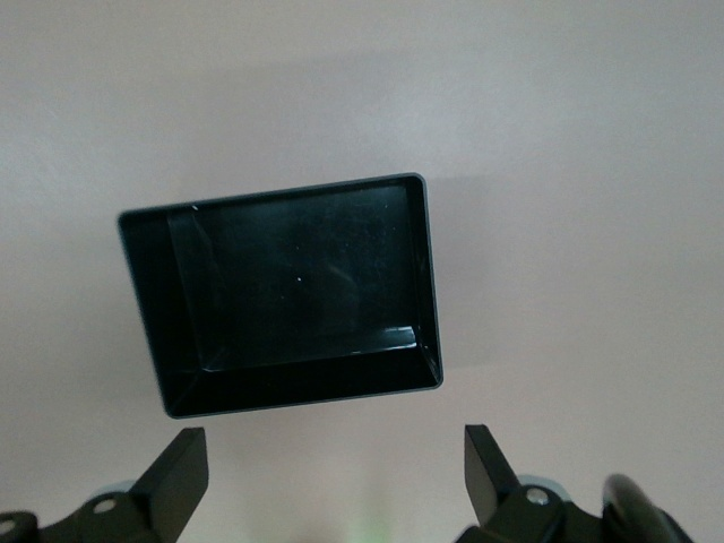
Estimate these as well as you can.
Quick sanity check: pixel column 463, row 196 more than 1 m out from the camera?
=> No
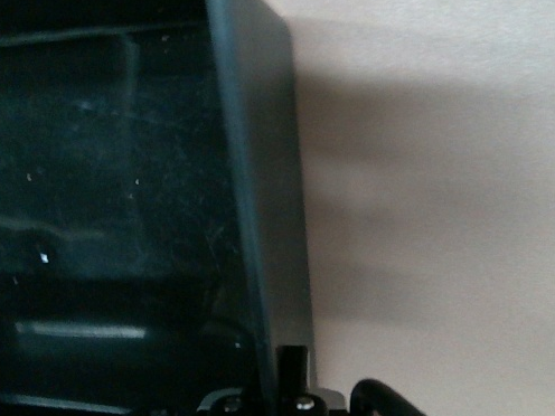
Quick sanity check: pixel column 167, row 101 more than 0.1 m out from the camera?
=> Yes
